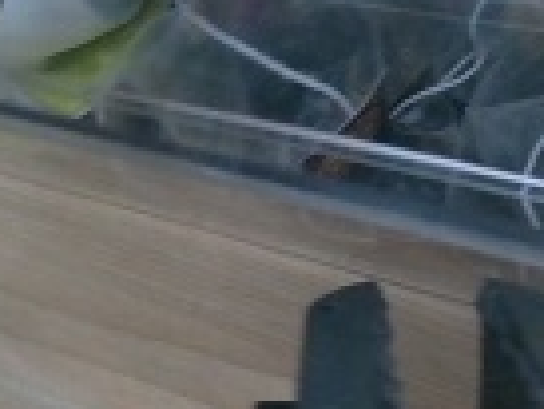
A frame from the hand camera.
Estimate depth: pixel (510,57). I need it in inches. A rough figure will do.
6 inches
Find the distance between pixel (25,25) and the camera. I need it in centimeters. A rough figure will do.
18 centimeters
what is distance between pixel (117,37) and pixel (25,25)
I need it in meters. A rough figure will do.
0.02 meters
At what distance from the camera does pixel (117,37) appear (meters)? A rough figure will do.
0.19 meters
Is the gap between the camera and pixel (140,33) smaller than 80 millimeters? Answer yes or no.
No
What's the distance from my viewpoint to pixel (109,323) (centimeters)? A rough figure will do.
21 centimeters
